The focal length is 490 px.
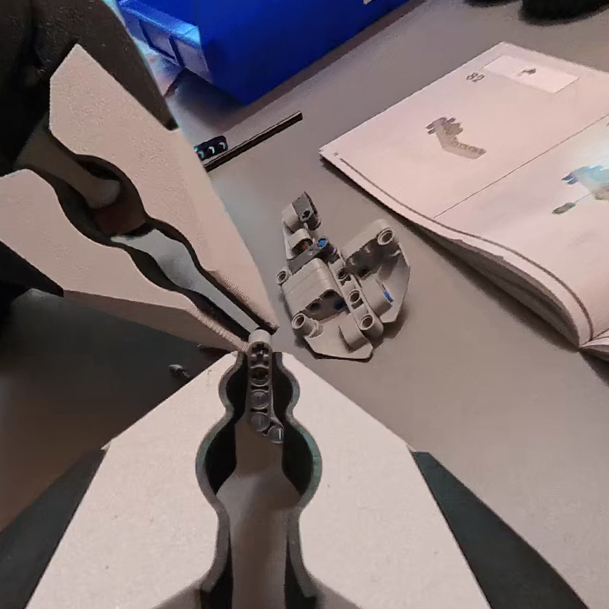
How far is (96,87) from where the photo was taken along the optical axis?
158 mm

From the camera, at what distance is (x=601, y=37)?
1.043 feet

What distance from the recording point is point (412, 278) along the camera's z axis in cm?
23.1

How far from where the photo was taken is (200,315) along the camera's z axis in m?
0.147

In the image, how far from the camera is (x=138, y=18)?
1.490 feet

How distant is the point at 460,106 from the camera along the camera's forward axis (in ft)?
1.015

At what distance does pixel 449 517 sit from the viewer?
7.7 centimetres

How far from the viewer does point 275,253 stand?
27.0cm
